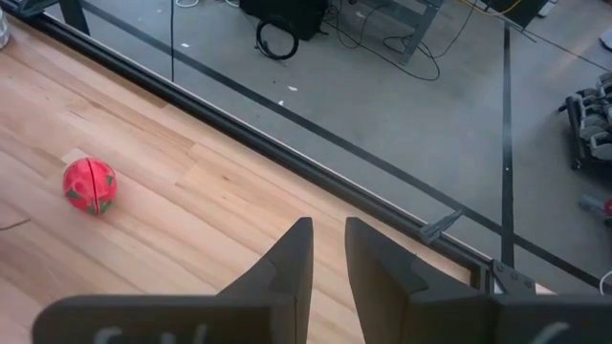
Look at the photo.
How far is the spot at pixel (258, 244) from me, looking through this camera, in inches? Leave out the unit.
14
How far is the spot at pixel (474, 272) from me, looking through this camera, in inches? Leave out the unit.
16
How far is the spot at pixel (163, 286) from me, looking through this camera, in inches? Leave out the unit.
12
How far is the spot at pixel (254, 169) from me, looking through this camera, in inches? Leave out the unit.
17
